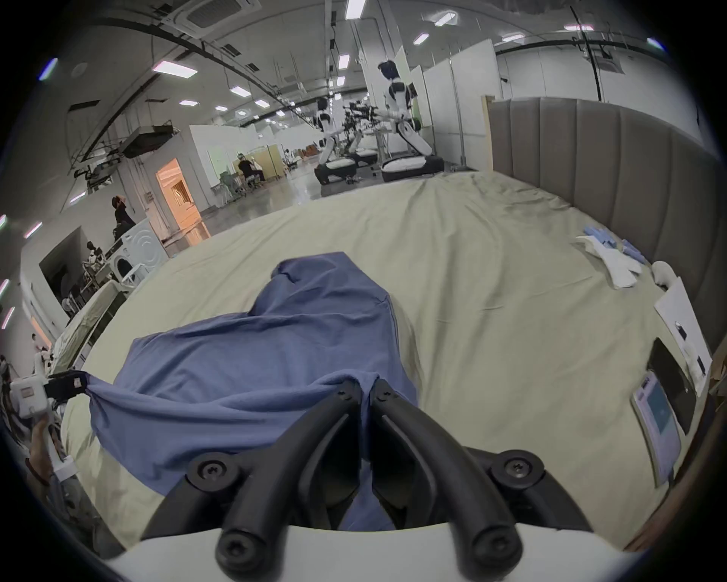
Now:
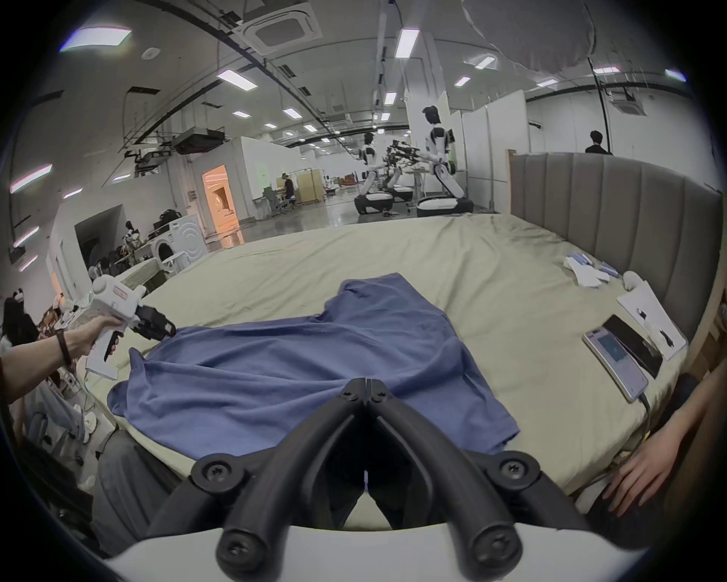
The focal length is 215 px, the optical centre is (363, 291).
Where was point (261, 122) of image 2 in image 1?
[210, 107]
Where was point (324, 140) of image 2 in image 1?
[279, 114]
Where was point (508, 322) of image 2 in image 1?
[536, 392]
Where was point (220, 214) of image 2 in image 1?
[182, 209]
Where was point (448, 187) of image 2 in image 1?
[414, 145]
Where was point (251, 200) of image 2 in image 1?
[210, 189]
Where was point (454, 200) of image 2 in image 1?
[422, 158]
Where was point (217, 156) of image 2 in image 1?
[168, 151]
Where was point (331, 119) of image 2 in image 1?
[283, 92]
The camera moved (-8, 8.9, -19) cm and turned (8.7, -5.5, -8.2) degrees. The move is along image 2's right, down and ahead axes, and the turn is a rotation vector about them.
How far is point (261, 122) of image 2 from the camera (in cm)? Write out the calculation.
Match in image 1: (210, 107)
Lens distortion: too large to triangulate
Estimated depth ≈ 617.5 cm
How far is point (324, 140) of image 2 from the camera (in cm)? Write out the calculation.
Match in image 1: (279, 114)
Lens distortion: too large to triangulate
Estimated depth ≈ 668.6 cm
